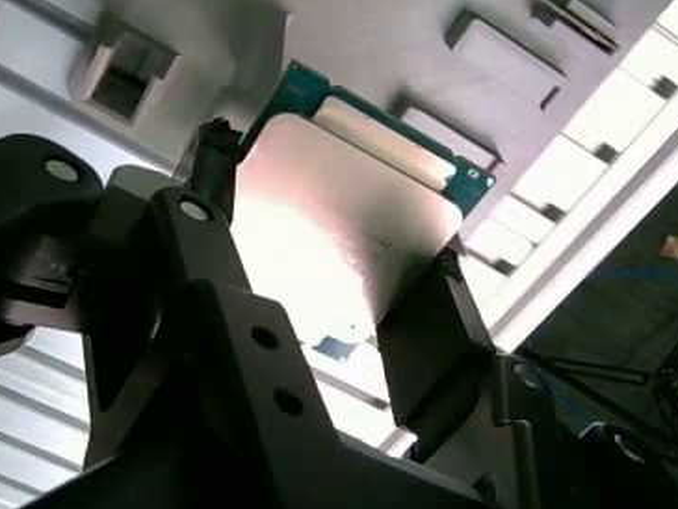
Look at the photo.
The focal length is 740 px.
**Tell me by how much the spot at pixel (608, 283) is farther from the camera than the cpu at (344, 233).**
Approximately 1277 mm.

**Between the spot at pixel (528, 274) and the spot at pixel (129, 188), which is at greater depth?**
The spot at pixel (528, 274).

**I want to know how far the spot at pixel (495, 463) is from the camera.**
Approximately 105 mm.

